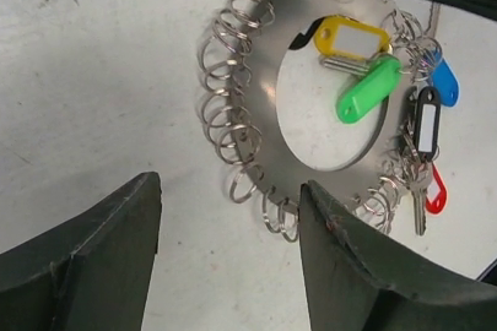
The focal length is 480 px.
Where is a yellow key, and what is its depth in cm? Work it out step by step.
Location: (342, 37)
Opposite edges: (349, 57), (354, 19)
Size in pixels = sqrt((354 - 349)^2 + (57 - 19)^2) = 38 px
Actual size: about 2.1 cm
Distance from the camera = focal length * actual size / size in pixels = 480 * 2.1 / 38 = 26.5 cm
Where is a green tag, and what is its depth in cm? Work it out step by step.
Location: (362, 98)
Opposite edges: (341, 120), (399, 61)
Size in pixels = sqrt((399 - 341)^2 + (120 - 61)^2) = 83 px
Actual size: about 5.0 cm
Distance from the camera = focal length * actual size / size in pixels = 480 * 5.0 / 83 = 28.9 cm
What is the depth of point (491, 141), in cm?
37.4
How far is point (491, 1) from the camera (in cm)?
16.1
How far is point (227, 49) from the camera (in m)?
0.231
